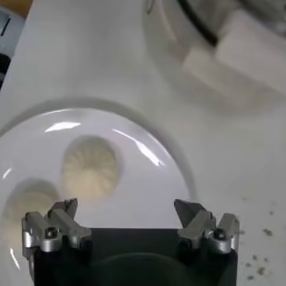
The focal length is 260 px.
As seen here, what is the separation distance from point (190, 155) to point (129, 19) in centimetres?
24.1

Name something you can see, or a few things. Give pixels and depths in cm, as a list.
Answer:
- plate [34, 147]: 34.5 cm

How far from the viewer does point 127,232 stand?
0.16m

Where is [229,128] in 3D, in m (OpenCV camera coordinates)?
(0.134, -0.022, 0.419)

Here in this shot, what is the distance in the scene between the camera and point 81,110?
35.4 centimetres

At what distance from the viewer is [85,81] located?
15.38 inches

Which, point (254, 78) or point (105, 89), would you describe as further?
point (105, 89)

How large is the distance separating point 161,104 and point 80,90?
0.415 ft

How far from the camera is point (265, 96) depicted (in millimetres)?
437

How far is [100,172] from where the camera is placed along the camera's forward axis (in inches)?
14.30

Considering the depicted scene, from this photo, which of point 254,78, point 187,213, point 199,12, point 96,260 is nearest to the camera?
point 96,260

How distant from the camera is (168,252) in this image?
0.15m

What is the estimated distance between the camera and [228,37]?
0.22 meters

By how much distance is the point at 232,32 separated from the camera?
0.22 m

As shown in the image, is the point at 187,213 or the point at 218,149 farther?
the point at 218,149

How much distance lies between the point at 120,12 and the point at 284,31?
0.28 m

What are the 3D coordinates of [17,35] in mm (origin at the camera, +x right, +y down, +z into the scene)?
(-473, -406, 925)

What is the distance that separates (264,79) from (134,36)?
25.4 centimetres
